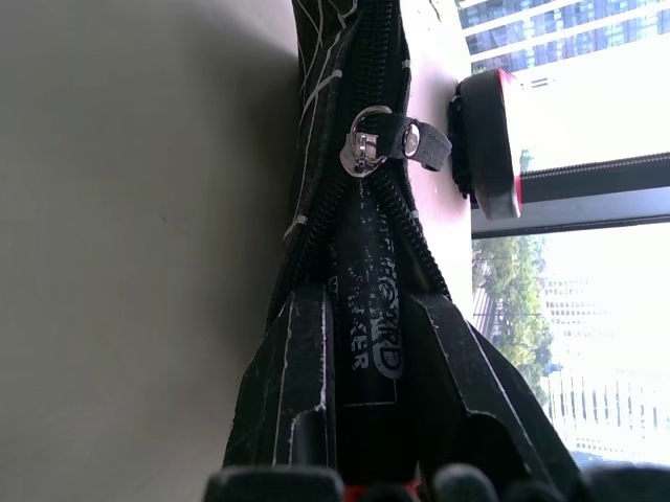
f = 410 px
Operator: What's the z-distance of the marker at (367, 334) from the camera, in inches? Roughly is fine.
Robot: Maybe 3 in.
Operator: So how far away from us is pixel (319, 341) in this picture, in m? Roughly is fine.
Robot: I'd estimate 0.07 m.
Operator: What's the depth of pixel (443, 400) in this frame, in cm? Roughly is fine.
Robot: That's 6 cm.
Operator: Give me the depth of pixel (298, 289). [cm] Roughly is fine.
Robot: It's about 9 cm away.
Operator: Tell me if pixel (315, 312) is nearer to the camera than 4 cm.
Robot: No.
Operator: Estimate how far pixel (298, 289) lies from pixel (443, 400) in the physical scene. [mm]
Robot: My estimate is 38 mm.
